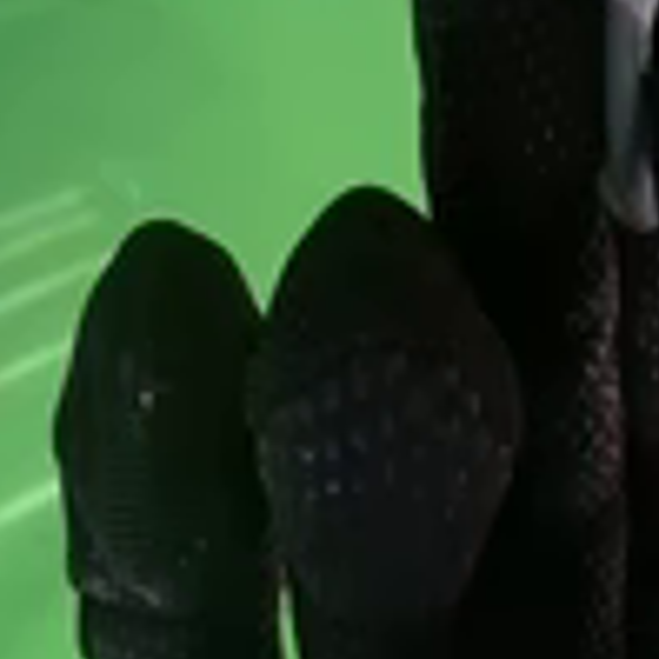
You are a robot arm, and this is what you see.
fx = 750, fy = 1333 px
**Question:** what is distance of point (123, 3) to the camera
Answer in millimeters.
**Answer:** 1061

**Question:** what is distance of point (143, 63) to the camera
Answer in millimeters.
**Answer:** 1081

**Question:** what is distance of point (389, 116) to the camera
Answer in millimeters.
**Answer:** 1205

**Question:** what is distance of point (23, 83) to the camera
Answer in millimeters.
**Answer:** 1042

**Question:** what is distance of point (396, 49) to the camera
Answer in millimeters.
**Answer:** 1190

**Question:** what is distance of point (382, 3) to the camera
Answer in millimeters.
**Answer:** 1172

